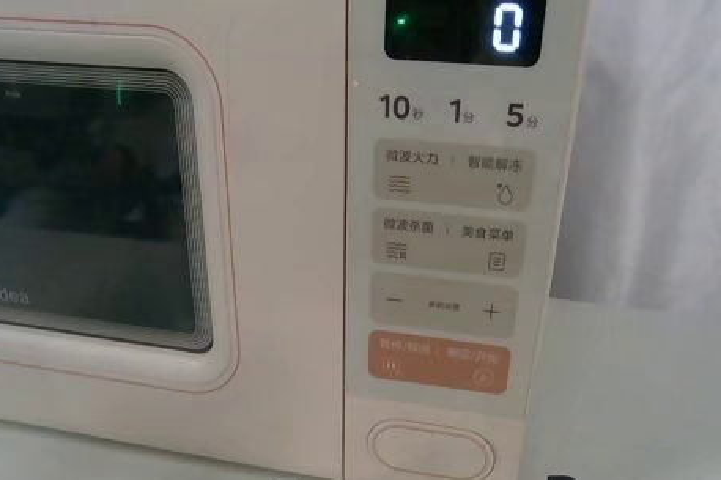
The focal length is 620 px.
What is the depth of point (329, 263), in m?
0.254
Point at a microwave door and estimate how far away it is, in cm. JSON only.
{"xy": [48, 195], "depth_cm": 27.5}
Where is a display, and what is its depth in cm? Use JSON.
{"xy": [465, 25], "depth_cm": 20.8}
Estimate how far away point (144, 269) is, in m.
0.280
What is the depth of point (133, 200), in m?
0.267
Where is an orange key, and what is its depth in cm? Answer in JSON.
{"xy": [438, 364], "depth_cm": 26.2}
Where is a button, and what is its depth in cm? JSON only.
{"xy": [435, 452], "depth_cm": 28.1}
